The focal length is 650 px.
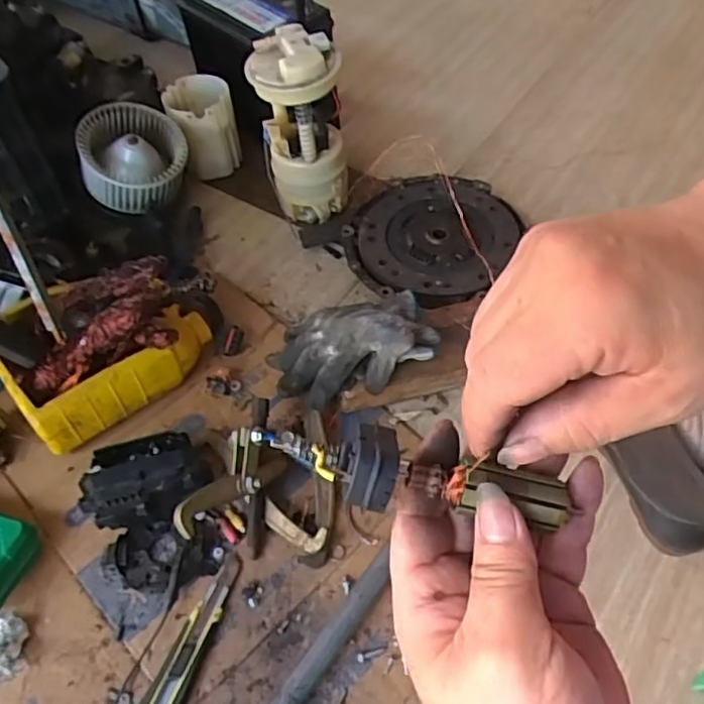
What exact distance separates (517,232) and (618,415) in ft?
2.354

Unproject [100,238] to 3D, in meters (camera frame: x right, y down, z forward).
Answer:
(-0.374, -0.169, 0.962)

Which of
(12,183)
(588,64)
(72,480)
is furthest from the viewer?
(588,64)

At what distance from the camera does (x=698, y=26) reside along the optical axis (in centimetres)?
117.7

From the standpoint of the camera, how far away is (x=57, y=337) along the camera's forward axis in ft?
2.350

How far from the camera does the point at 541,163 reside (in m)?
1.014

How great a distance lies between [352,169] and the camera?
1044 millimetres

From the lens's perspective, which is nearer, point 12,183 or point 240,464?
point 240,464

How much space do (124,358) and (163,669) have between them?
325mm

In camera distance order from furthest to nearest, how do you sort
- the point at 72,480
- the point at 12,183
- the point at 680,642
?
1. the point at 12,183
2. the point at 72,480
3. the point at 680,642

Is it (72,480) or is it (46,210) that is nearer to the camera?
(72,480)

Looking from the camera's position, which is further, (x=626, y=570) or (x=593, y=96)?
(x=593, y=96)

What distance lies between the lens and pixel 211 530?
2.285 feet

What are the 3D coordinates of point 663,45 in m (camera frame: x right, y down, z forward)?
(0.555, -0.546, 1.156)

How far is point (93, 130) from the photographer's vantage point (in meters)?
0.916

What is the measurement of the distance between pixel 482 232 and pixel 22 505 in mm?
663

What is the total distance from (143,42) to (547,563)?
144.1 centimetres

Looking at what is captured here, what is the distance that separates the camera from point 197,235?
3.245 feet

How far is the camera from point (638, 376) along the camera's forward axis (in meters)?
0.212

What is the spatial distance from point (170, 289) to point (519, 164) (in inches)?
23.15

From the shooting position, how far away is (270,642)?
62.7 cm

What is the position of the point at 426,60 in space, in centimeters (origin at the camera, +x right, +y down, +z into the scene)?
(14.3, -56.2, 124.6)
